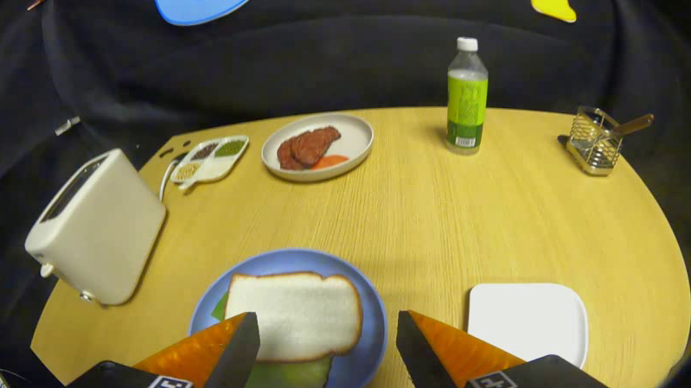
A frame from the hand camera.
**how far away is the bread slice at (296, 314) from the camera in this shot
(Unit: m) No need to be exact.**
0.23 m

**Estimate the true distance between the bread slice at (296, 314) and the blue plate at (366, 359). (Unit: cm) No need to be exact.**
8 cm

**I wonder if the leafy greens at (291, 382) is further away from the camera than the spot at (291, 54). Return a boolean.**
False

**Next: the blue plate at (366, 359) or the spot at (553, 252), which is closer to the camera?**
The blue plate at (366, 359)

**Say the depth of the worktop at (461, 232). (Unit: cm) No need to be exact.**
31 cm

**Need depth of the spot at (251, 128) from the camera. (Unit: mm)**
652 mm

